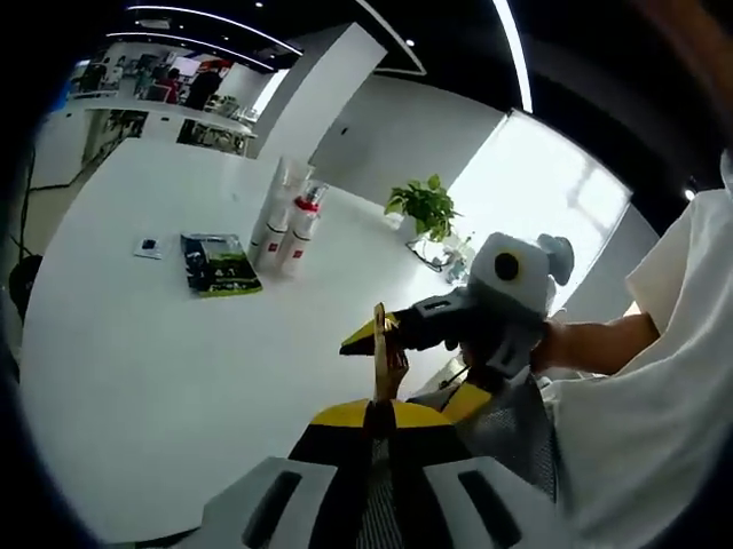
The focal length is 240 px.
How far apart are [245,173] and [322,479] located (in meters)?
0.943

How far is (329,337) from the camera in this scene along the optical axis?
1.148 feet

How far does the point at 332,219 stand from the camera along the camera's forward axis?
0.818 m

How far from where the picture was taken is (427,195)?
3.733ft

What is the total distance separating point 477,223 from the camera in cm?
239.3

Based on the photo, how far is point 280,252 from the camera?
1.236 feet

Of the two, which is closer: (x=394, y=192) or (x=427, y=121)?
(x=394, y=192)

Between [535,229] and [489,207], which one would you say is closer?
[535,229]

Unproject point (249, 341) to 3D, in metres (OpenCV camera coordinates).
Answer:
(-0.155, 0.064, 0.258)

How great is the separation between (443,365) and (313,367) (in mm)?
287

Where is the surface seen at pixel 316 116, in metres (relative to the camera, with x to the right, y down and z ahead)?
(-0.719, -2.040, 2.267)

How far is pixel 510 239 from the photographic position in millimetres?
169

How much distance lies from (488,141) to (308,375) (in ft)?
9.753

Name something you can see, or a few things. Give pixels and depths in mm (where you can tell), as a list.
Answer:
- bottles (283, 223): 343 mm
- potted green plant (422, 209): 1139 mm
- gold sachet (383, 349)
- green packet (218, 263): 315 mm
- broad white table (139, 343)

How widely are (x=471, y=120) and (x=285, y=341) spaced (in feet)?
10.224

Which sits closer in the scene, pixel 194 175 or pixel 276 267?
pixel 276 267

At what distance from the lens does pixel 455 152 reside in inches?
94.36

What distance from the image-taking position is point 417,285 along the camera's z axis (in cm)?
76.8
